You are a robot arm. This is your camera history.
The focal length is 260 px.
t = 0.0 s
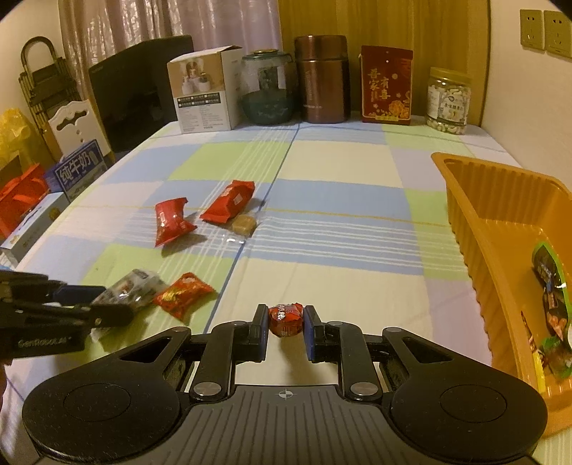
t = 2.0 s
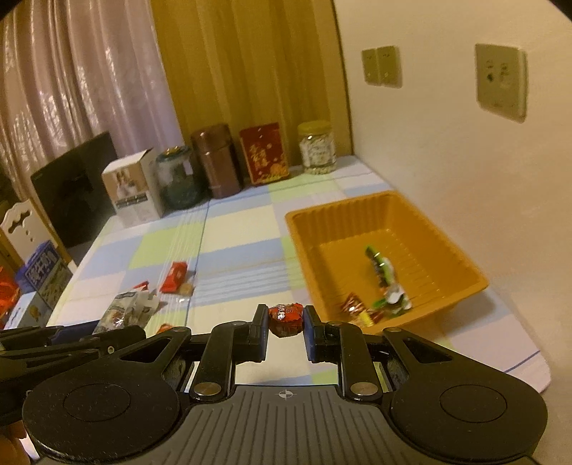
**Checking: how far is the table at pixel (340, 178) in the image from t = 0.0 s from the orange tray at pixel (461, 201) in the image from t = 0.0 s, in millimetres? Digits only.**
184

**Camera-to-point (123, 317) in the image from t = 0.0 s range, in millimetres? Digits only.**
180

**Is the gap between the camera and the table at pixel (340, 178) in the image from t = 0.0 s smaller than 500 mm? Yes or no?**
yes

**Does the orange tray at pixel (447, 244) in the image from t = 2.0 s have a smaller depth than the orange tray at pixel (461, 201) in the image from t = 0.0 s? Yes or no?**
no

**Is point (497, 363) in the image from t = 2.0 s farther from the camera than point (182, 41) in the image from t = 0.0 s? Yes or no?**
no

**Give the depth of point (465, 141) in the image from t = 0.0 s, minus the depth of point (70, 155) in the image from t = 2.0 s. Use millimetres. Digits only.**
-267

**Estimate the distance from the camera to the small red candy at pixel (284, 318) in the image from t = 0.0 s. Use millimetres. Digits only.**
127

